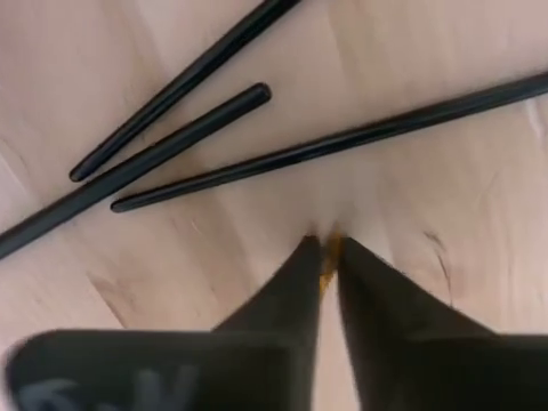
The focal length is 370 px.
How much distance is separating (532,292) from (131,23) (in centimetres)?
13.3

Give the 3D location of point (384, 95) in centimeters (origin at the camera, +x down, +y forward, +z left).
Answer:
(-2.6, 8.7, -2.7)

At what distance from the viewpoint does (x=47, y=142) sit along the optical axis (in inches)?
3.93

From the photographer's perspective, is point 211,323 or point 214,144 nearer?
point 214,144

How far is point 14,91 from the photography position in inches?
3.73

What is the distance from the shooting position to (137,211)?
107 millimetres

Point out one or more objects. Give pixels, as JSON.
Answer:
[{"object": "thin wood-coloured brush", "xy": [330, 242]}]

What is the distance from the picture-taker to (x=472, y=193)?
0.316ft

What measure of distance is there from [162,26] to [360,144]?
5.3 cm

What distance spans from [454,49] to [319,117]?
1.35 inches

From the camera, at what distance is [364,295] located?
2.78 inches

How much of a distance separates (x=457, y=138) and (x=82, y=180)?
100mm

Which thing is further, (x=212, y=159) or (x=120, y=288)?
(x=120, y=288)

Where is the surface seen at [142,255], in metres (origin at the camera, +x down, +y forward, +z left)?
(0.015, 0.114, 0.039)

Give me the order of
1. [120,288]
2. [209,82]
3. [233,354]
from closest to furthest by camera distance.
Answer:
[233,354] < [209,82] < [120,288]

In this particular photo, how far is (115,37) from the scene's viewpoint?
8.7 cm

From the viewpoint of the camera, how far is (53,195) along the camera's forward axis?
10.7 cm

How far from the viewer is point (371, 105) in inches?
3.49
